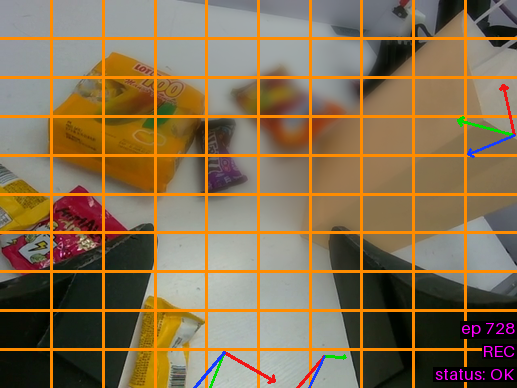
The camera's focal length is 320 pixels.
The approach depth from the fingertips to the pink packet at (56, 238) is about 0.085 metres.
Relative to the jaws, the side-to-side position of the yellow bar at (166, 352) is 0.079 metres to the left.
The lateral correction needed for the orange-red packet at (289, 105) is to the right.
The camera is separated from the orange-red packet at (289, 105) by 0.516 metres.
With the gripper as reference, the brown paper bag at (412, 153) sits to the right.
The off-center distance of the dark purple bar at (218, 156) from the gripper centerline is 0.042 metres to the left.
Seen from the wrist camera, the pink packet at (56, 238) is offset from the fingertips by 0.192 metres to the left.
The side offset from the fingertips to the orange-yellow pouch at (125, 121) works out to 0.139 metres to the left.
